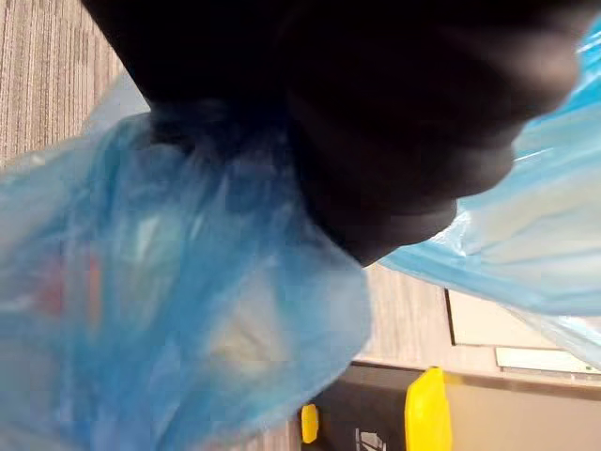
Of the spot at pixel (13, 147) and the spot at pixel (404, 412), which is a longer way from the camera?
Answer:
spot at pixel (404, 412)
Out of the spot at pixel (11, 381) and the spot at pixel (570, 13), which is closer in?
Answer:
spot at pixel (570, 13)
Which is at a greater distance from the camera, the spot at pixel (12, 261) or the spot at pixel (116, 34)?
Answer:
spot at pixel (12, 261)
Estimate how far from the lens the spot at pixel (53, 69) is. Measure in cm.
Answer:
53.8
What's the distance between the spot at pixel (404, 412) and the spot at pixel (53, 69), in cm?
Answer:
112.8
